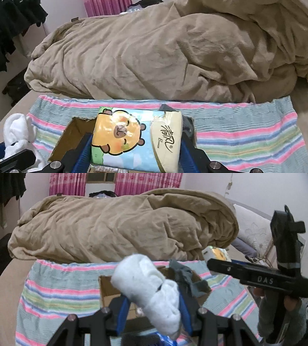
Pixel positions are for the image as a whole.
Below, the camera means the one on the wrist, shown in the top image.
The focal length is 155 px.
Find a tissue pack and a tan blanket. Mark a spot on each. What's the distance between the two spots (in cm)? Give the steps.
Tissue pack: pixel (134, 138), depth ≈ 10.2 cm
Tan blanket: pixel (175, 42), depth ≈ 34.3 cm
Difference across the image ≈ 17.9 cm
Depth difference = 34.3 - 10.2 = 24.1 cm
Distance = √(difference across the image² + depth difference²) = √(17.9² + 24.1²) = 30.0 cm
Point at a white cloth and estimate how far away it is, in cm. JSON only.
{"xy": [17, 132], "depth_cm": 13.4}
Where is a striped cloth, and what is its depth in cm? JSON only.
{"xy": [250, 142], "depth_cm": 25.0}
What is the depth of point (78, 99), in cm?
46.6
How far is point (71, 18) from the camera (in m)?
2.290
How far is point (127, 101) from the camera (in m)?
0.403
